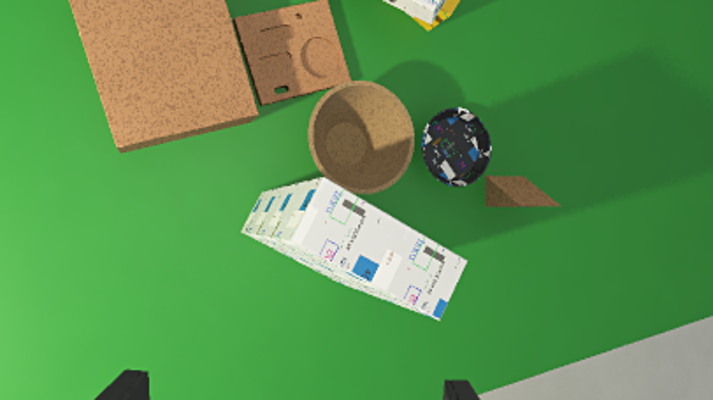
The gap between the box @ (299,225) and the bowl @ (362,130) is 3.5 cm.
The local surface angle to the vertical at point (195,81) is 90 degrees.
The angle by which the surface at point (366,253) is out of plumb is 90 degrees.
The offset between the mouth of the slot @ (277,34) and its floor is 0.6 cm.
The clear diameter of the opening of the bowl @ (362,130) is 10.6 cm.
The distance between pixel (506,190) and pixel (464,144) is 7.4 cm.
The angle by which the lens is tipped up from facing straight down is 20 degrees.
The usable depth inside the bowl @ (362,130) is 5.3 cm.
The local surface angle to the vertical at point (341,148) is 90 degrees.
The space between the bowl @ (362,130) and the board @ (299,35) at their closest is 2.4 cm.
